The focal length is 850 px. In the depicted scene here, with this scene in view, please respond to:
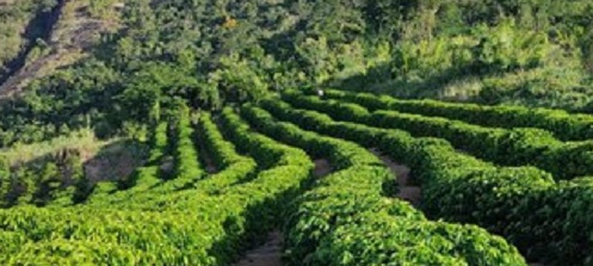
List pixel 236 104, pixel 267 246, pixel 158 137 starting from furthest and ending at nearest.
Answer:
1. pixel 236 104
2. pixel 158 137
3. pixel 267 246

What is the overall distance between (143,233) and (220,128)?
4196 cm

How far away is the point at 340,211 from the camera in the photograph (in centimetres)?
1233

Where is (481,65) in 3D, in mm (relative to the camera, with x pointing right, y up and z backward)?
(9372, 3439, -43386)

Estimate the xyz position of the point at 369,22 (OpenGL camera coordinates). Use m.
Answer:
(6.59, 10.08, -77.54)

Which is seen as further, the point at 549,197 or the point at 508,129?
the point at 508,129

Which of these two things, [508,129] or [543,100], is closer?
[508,129]

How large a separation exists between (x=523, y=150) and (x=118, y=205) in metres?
10.2

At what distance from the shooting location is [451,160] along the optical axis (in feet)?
71.4

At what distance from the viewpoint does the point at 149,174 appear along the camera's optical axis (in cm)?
3831

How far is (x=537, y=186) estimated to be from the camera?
561 inches

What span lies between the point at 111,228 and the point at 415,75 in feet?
130

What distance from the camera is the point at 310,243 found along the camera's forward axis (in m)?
12.4

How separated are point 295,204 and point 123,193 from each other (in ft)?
49.9

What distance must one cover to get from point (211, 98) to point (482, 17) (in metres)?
23.0

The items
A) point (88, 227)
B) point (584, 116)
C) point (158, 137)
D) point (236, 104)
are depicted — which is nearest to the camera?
point (88, 227)

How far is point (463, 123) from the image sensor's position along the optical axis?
3045 centimetres

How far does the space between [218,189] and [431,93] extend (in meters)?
26.2

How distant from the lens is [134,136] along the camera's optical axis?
2491 inches

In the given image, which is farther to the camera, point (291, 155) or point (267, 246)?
point (291, 155)

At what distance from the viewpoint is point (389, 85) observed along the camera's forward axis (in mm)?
52015

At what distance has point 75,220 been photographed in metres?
13.6

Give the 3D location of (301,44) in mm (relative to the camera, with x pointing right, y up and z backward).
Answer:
(405, 8113, -78235)
